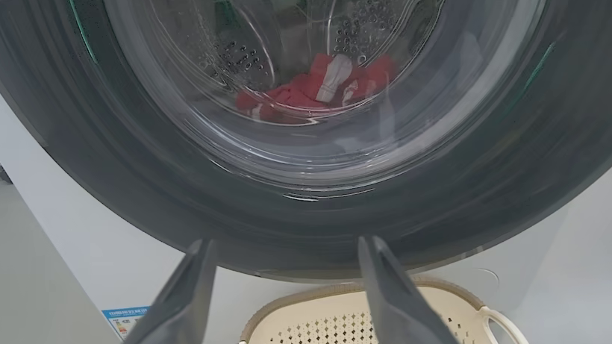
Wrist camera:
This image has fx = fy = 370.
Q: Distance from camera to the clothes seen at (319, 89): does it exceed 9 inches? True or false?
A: True
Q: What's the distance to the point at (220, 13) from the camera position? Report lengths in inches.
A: About 13.2 inches
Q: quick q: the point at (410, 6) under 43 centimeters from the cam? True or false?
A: True
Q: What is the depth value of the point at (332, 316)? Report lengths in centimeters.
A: About 43.3 centimeters
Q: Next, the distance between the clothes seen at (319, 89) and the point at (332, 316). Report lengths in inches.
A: About 10.3 inches
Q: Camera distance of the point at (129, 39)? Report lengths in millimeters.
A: About 270 millimeters
